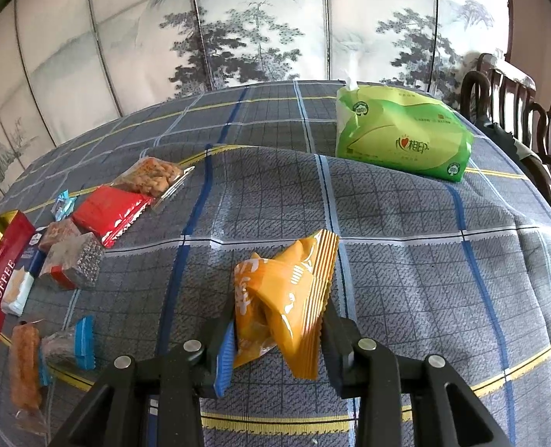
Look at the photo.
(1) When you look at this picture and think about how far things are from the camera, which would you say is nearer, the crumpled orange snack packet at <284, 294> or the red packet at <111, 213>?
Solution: The crumpled orange snack packet.
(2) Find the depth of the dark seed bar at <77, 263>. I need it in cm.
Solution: 12.9 cm.
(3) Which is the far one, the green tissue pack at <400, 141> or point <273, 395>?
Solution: The green tissue pack at <400, 141>.
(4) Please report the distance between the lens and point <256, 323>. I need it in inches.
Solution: 3.5 in.
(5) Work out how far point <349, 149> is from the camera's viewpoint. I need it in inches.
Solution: 7.8 in.
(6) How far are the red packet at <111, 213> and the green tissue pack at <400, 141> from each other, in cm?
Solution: 26.4 cm.
